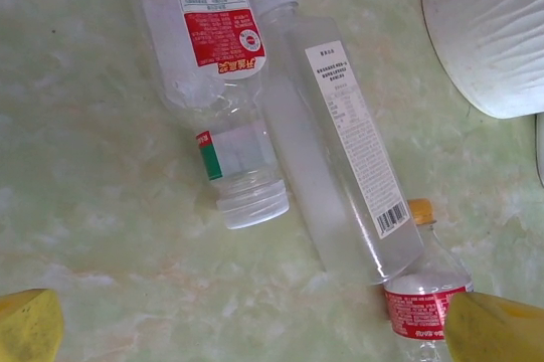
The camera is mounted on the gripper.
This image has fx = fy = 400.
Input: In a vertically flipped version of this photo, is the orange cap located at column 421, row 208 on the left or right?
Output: Right.
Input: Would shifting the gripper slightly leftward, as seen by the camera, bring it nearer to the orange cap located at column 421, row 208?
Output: No.
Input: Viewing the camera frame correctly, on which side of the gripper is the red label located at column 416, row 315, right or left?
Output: Right.
